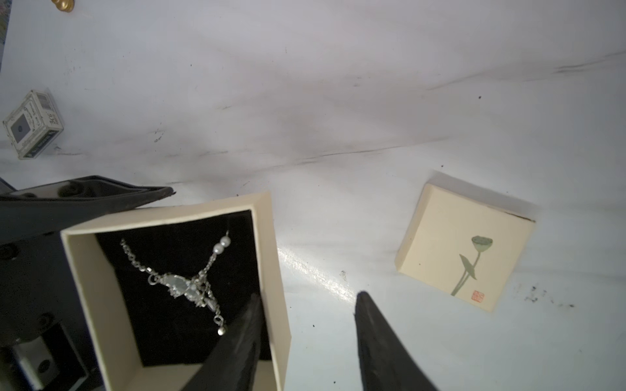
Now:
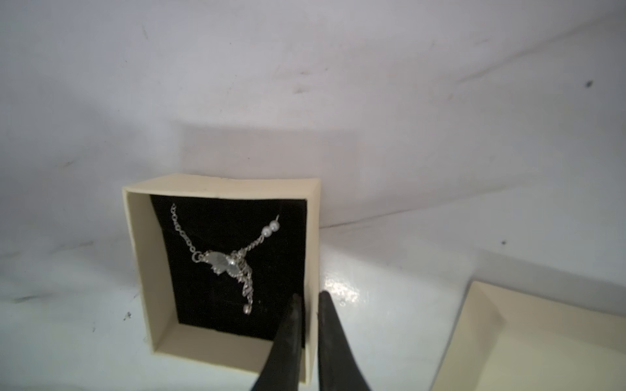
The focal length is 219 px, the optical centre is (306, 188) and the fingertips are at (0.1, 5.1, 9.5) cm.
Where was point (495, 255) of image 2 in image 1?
[437, 172]
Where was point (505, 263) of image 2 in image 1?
[444, 177]
